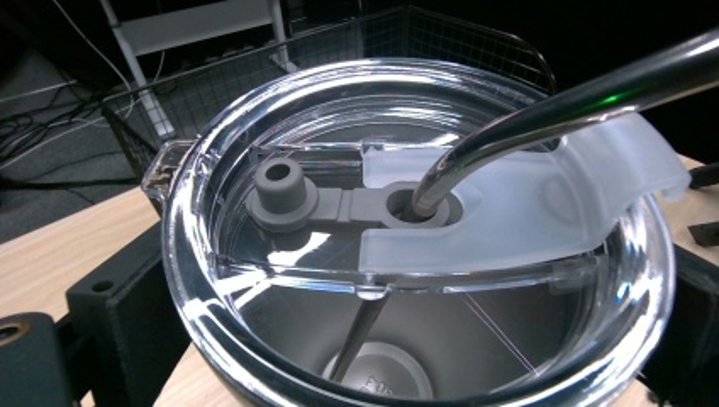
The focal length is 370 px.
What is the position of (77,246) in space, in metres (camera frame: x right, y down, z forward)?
(-0.294, 0.046, 0.381)

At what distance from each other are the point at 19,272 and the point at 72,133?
5.631 feet

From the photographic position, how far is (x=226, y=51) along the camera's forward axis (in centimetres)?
221.3

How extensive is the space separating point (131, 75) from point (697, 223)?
7.180 ft

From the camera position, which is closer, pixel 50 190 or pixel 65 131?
pixel 50 190

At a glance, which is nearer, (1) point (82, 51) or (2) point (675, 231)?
(2) point (675, 231)

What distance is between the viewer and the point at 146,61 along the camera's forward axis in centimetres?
187.5

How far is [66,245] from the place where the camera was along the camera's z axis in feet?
1.257

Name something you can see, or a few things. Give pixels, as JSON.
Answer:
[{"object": "metal straw", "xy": [543, 109]}, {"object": "clear lid", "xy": [407, 211]}]

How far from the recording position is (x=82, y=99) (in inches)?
75.08

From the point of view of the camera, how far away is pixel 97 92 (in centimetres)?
189.5

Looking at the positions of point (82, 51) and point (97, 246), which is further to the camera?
point (82, 51)

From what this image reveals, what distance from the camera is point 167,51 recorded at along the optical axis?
2.010 meters

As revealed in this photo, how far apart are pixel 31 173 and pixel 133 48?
2.299 ft

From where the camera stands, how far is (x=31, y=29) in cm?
160.4

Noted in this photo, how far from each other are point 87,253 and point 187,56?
81.47 inches

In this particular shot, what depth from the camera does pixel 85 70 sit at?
5.861 feet

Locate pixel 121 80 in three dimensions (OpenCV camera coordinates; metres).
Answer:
(-1.202, -0.621, 1.851)
